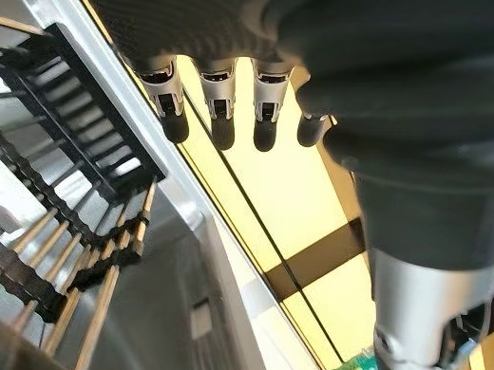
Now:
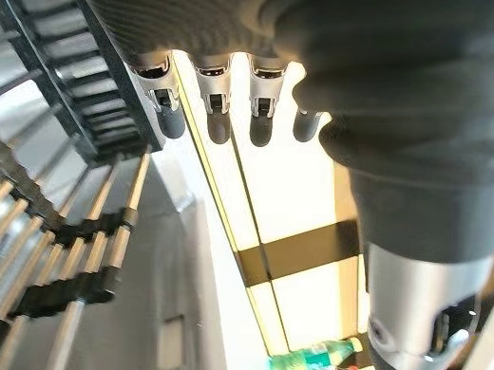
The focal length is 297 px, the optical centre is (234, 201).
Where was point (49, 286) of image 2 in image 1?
[92, 266]
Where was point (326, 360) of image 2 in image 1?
hidden
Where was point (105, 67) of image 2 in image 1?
[111, 126]
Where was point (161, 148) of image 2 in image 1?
[165, 177]
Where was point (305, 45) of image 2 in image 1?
on the gripper
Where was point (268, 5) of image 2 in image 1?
on the gripper
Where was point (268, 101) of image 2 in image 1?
moved
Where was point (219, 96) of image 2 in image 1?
moved
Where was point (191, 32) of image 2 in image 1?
on the gripper
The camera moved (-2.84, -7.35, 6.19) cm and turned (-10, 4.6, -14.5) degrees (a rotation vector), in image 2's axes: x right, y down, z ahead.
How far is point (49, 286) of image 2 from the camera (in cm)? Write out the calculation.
Match in image 1: (92, 266)
Lens distortion: small
Corrected for the turn = (92, 266) rotated by (10, -4.6, 14.5) degrees = (58, 174)
Disparity in y = 174 - 286 = -112 px
Pixels from centre = 174 - 201 = -27 px
Depth = (focal length * move down - pixels from centre * move ahead) / disparity = (297 * (-7.35) - (-27) * 6.19) / (-112) = (-2182.95 - (-167.13)) / (-112) = -2015.82 / (-112) = 18.0 cm
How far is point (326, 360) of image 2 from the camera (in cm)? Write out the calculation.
Match in image 1: hidden, so can't triangulate
Depth by eye ≈ 76.4 cm
